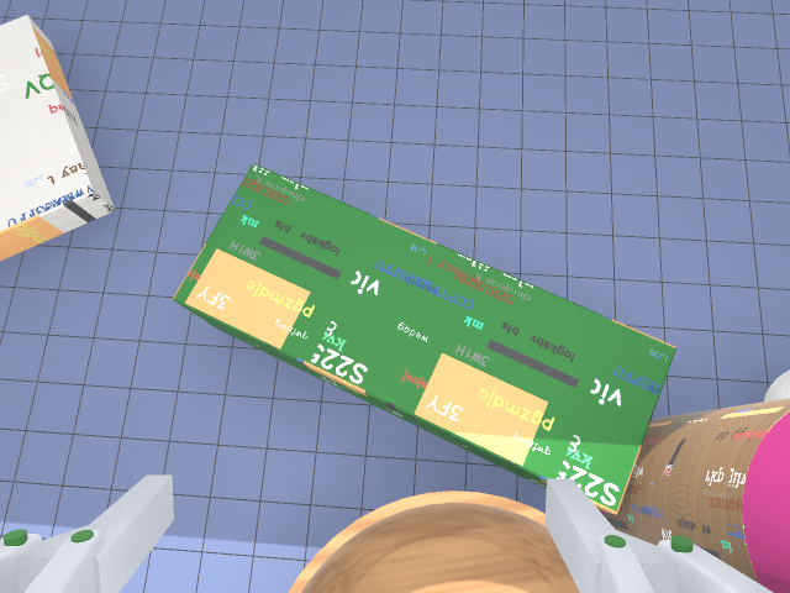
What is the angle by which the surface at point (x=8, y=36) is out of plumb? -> 90 degrees.
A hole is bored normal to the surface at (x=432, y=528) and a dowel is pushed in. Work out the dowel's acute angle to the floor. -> 43 degrees.
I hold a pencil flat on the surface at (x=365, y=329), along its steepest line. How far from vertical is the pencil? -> 90 degrees.
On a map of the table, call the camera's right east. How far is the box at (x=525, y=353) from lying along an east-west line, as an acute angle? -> 26 degrees.
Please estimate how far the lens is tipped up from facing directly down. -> 15 degrees.
